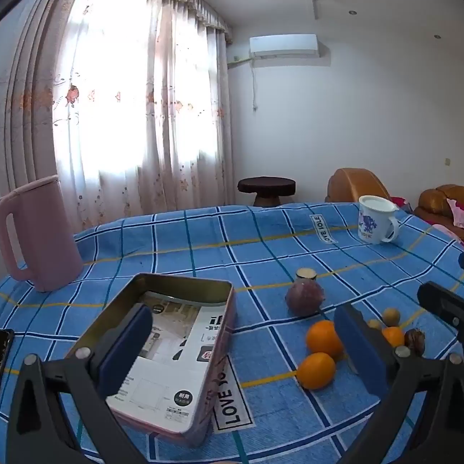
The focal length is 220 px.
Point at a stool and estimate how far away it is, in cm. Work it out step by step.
Position in the image: (266, 188)
Edges: (240, 192), (295, 192)
Span in the image = 295 - 240 = 55 px
Real span ≈ 56.1 cm
Distance = focal length * real span / span in the image = 220 * 56.1 / 55 = 224.4 cm
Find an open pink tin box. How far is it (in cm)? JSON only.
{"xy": [162, 342], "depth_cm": 23.6}
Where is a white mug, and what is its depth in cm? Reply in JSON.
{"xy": [378, 220], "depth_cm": 43.0}
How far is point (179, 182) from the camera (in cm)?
168.6
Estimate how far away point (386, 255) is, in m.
0.411
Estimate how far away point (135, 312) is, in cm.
9.2
